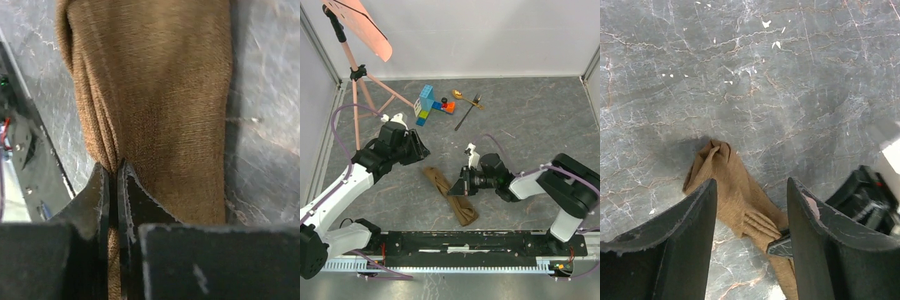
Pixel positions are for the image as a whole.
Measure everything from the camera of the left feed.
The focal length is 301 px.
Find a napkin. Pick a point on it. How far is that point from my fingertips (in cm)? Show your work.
Where the fingertips would meet: at (115, 168), depth ≈ 15.0 cm
Napkin: at (152, 70), depth ≈ 13.6 cm
Forward = object depth − fingertip depth = 13.6 − 15.0 = -1.4 cm
Right of the fingertips ≈ 1.7 cm
Down from the fingertips ≈ -4.5 cm
Distance = √(forward² + right² + down²) = √((-1.4)² + 1.7² + (-4.5)²) = 5.0 cm
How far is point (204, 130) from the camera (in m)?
0.139
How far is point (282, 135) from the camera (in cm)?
12.1
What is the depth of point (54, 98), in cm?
30.5
